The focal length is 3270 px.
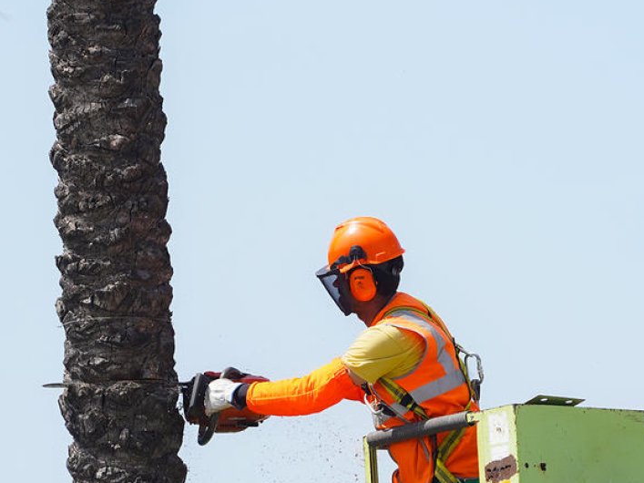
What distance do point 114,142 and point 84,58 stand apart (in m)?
0.49

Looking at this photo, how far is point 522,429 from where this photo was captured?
12206 mm

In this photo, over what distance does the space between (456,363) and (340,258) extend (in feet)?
3.34

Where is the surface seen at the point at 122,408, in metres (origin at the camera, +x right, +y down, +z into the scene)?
(-0.92, 0.77, 15.08)

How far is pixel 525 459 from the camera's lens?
12198 mm

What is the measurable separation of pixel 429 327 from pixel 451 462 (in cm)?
65

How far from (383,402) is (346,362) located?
41cm

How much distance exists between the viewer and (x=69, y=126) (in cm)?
1563

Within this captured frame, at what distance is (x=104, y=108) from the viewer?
51.0 ft

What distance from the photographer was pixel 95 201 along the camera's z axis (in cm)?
1541

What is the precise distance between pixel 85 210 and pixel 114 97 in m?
0.58

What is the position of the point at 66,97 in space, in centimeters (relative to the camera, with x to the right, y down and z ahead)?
(-123, -70, 1574)

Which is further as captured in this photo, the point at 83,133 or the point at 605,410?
the point at 83,133

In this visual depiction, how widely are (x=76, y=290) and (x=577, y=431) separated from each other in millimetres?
3504

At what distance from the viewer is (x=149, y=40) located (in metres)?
16.0

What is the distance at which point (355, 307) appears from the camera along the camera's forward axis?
1515cm

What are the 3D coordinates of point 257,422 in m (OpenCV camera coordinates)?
(-0.31, 0.86, 15.49)

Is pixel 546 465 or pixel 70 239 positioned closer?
pixel 546 465

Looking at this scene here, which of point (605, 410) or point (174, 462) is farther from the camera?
point (174, 462)

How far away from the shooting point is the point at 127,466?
49.3 feet

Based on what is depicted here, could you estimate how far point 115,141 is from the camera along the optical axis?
1546cm
